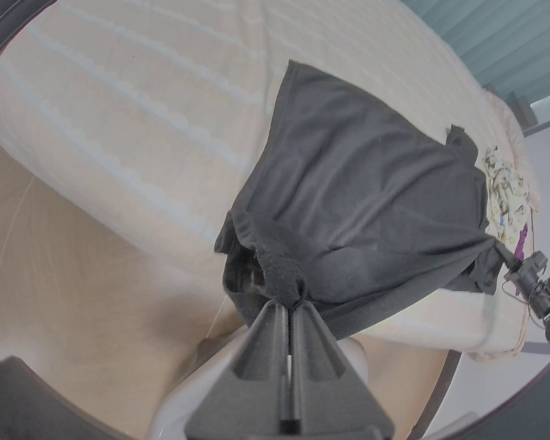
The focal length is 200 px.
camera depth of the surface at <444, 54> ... 53.5 centimeters
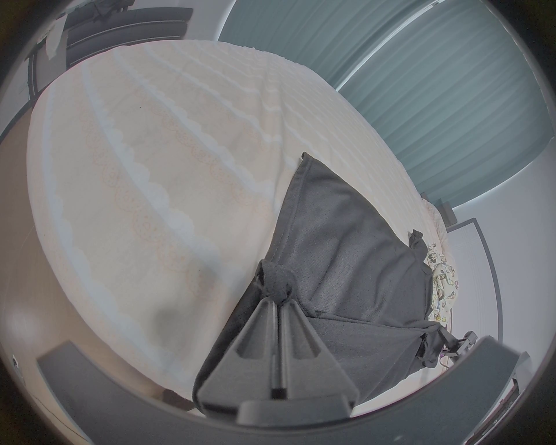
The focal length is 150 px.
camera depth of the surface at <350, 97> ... 103.6 centimeters
